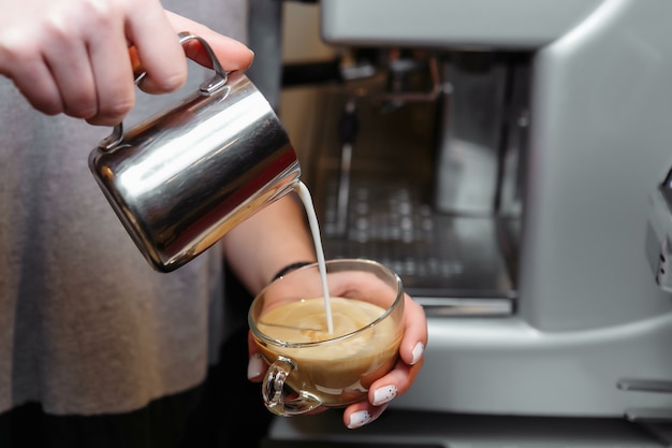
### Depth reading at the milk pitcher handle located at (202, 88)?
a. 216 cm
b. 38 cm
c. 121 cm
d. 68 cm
d

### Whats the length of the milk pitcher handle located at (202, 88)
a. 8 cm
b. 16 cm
a

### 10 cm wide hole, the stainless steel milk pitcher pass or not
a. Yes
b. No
a

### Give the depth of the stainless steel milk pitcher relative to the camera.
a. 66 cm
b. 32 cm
a

